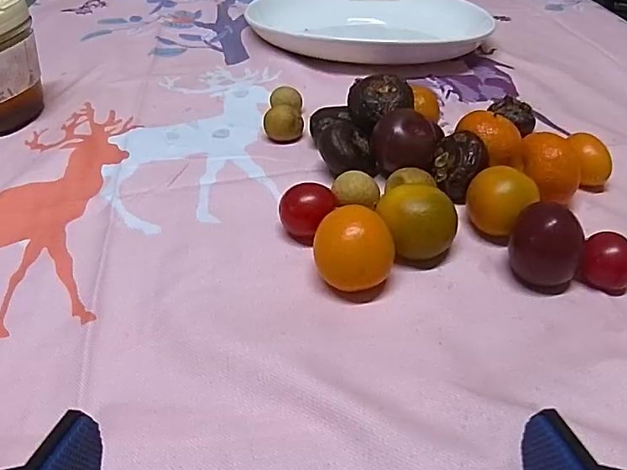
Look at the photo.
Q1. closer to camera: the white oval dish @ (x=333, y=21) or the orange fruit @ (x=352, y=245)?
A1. the orange fruit

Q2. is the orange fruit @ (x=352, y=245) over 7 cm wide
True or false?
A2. false

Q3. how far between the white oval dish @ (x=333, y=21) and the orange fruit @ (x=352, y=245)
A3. 0.403 m

